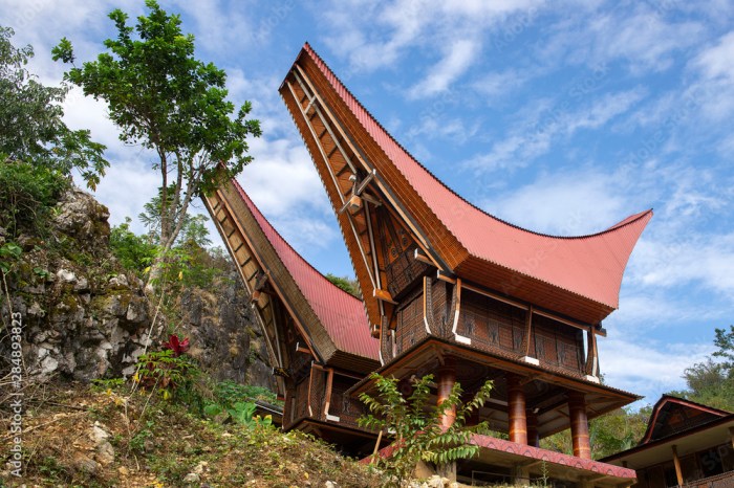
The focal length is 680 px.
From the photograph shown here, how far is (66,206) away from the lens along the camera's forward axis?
1084 centimetres

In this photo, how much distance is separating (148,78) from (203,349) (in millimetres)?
19249

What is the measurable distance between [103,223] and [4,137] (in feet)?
17.9

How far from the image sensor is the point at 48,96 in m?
15.9

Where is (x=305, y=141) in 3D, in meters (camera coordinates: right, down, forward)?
(-1.70, -2.83, 18.80)

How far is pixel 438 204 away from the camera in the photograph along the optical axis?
1550cm

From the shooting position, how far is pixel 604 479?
13.4 m

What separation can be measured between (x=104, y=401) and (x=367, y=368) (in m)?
11.1

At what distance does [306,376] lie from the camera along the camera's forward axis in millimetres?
20641

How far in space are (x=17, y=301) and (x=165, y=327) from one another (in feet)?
8.53

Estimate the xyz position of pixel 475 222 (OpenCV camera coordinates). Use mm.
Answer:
(2573, -510, 16078)

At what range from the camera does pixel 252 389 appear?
1210 inches

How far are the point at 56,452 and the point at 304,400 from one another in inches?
513

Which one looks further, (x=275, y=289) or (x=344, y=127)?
(x=275, y=289)

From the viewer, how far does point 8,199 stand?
32.7 feet

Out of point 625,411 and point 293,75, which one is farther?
point 625,411

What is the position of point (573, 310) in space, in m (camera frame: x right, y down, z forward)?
(4.68, 1.51, 15.39)

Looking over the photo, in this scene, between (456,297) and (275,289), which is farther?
(275,289)

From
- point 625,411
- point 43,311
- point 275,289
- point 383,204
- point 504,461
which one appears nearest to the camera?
point 43,311

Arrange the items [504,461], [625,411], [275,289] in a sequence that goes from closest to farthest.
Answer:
1. [504,461]
2. [275,289]
3. [625,411]

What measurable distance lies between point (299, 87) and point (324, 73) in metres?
1.55

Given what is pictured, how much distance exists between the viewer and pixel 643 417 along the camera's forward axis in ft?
113

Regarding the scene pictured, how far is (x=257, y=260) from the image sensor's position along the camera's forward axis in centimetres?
2205
